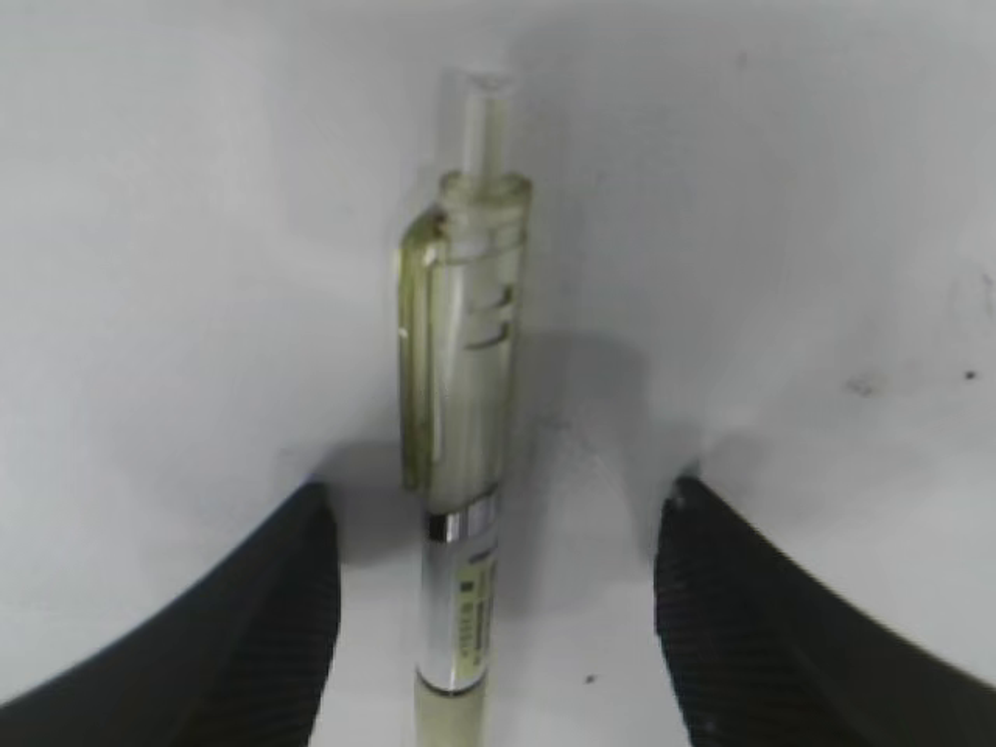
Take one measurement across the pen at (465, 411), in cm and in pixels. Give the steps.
Physical size ≈ 1.5 cm
Edge pixels: (401, 405), (508, 415)
Size in the image = √((508 − 401)² + (415 − 405)²) = 107 px
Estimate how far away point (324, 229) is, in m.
0.097
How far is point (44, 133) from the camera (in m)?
0.092
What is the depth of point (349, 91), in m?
0.089
